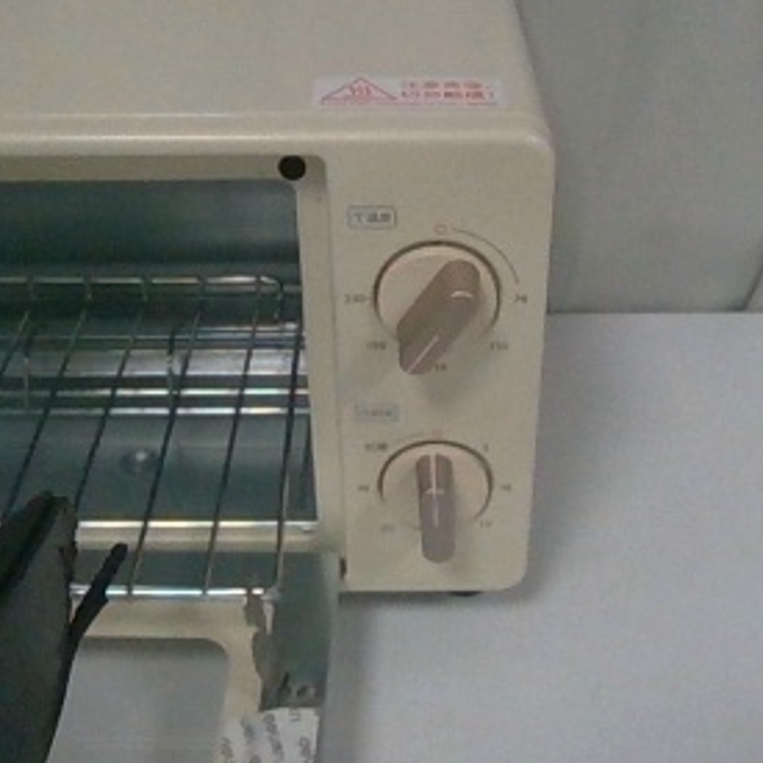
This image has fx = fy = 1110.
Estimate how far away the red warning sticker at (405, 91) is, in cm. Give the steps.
True size: about 5.4 cm
Endpoints: (314, 91), (500, 91)
Apparent size = 500 - 314 = 186 px
Depth = focal length * true size / apparent size = 1110 * 5.4 / 186 = 32.2 cm
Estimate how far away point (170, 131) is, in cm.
30.0
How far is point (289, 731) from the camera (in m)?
0.36
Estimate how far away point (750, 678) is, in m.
0.39
